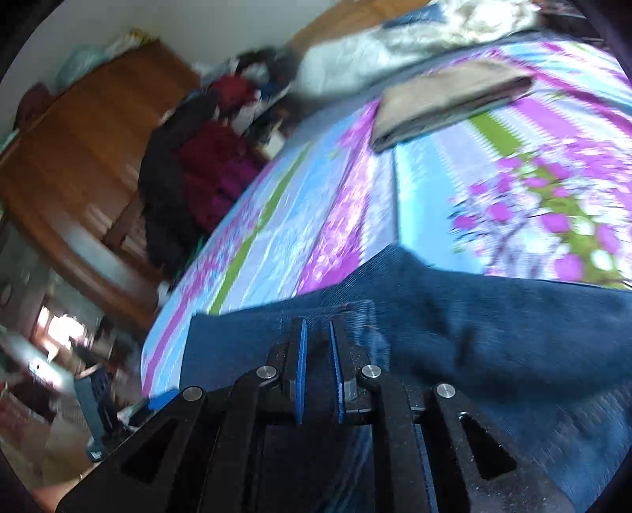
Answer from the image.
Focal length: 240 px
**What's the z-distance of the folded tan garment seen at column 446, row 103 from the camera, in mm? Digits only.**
246

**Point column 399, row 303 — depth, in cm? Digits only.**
14.5

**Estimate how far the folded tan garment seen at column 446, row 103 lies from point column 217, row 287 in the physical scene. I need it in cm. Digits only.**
46.2

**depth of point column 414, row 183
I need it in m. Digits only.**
0.226

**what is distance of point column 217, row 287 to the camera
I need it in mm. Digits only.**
397

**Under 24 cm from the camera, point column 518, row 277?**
yes

